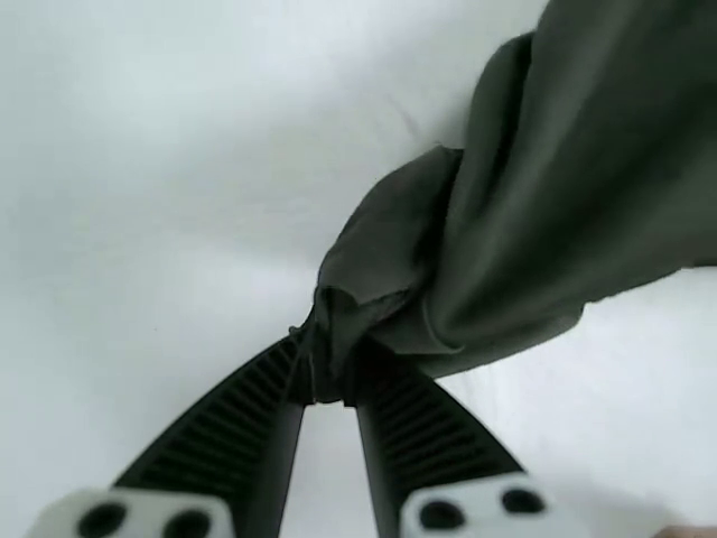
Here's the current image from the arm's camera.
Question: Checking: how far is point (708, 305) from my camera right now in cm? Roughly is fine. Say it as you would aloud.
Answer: Twenty-two centimetres.

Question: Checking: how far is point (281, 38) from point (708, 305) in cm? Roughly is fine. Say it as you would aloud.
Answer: Twenty-two centimetres.

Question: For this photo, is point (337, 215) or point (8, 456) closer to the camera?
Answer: Point (337, 215).

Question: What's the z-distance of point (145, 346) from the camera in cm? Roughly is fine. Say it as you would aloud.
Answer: Twenty-seven centimetres.

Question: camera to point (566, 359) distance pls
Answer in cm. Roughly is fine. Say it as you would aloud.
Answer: Twenty-three centimetres.

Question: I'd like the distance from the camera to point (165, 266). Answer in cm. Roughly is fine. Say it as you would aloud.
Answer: Twenty-six centimetres.

